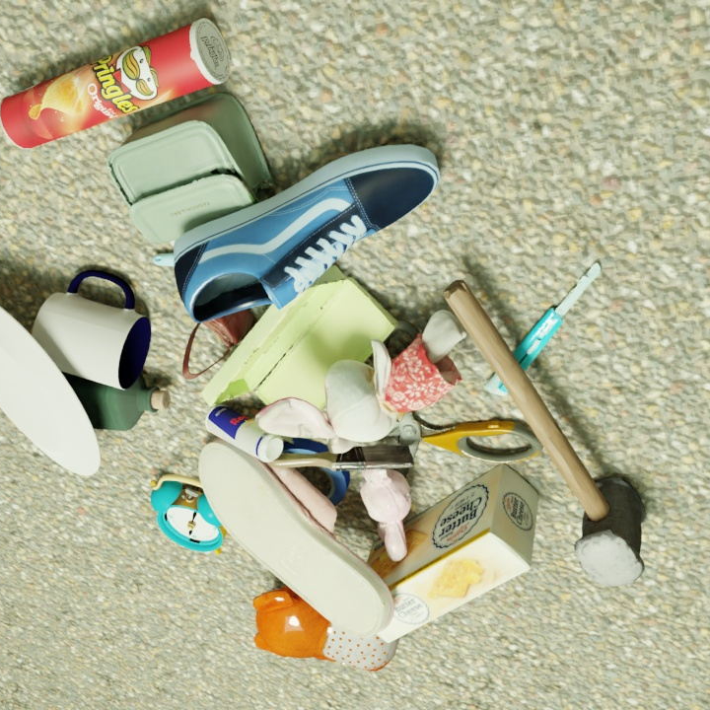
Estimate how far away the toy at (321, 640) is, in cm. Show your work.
Edge pixels: (253, 605), (392, 658)
Actual span across the view ≈ 17.7 cm
Span in the image = √((392 − 253)² + (658 − 605)²) = 149 px
Focal length ≈ 900 px
Distance from the camera = focal length × actual span ÷ span in the image = 900 × 17.7 ÷ 149 = 106.9 cm
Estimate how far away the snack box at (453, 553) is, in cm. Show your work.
Edge pixels: (516, 471), (384, 641)
Actual span across the view ≈ 22.2 cm
Span in the image = √((516 − 384)² + (641 − 471)²) = 215 px
Distance from the camera = focal length × actual span ÷ span in the image = 900 × 22.2 ÷ 215 = 92.9 cm
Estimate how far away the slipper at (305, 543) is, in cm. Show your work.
Edge pixels: (200, 452), (382, 630)
Actual span across the view ≈ 27.0 cm
Span in the image = √((382 − 200)² + (630 − 452)²) = 255 px
Distance from the camera = focal length × actual span ÷ span in the image = 900 × 27.0 ÷ 255 = 95.3 cm
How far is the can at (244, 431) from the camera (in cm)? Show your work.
Edge pixels: (208, 413), (282, 453)
Actual span across the view ≈ 8.8 cm
Span in the image = √((282 − 208)² + (453 − 413)²) = 84 px
Distance from the camera = focal length × actual span ÷ span in the image = 900 × 8.8 ÷ 84 = 94.3 cm
